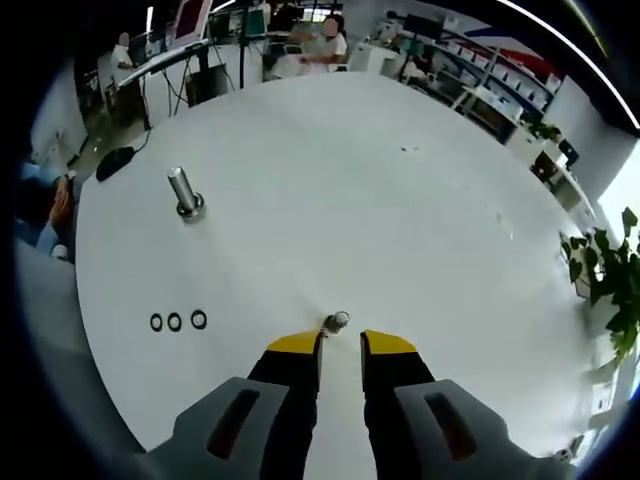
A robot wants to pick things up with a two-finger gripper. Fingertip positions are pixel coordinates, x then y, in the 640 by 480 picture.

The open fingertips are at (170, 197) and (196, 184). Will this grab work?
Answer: Yes

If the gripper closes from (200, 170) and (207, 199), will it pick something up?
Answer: No

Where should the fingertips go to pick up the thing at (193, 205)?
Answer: [[166, 199], [202, 183]]

